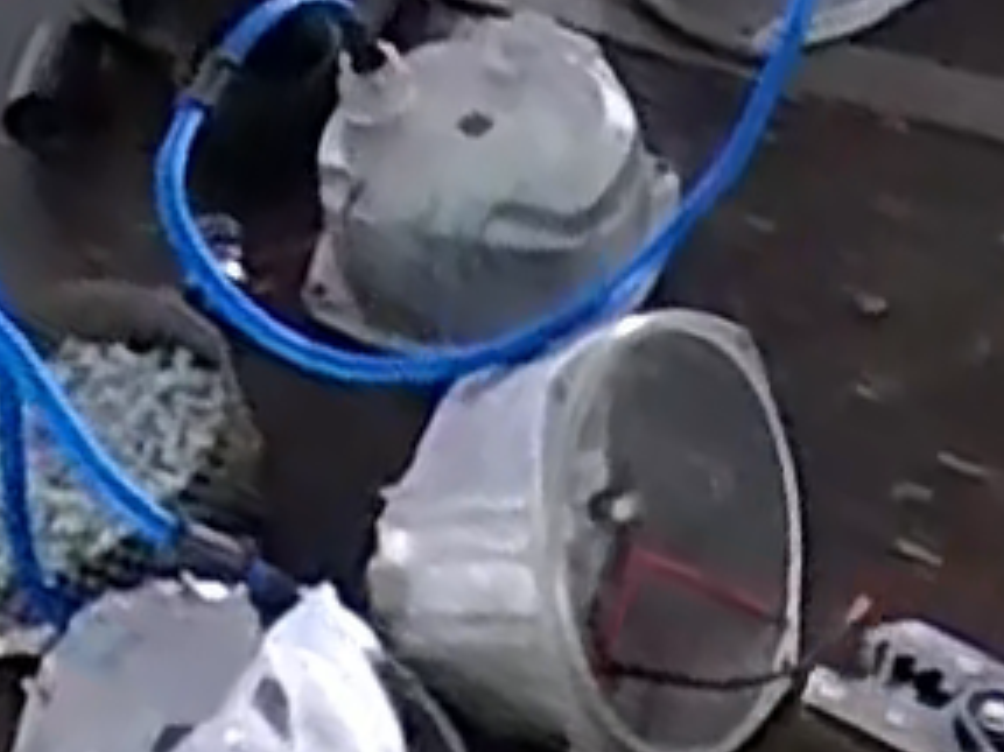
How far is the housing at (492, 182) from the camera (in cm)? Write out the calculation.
Opposite edges: (319, 182), (679, 182)
Actual size ~ 13.5 cm
Size in pixels = 679 - 319 = 360 px
Focal length ~ 2190 px
Depth = focal length * actual size / size in pixels = 2190 * 13.5 / 360 = 82.1 cm
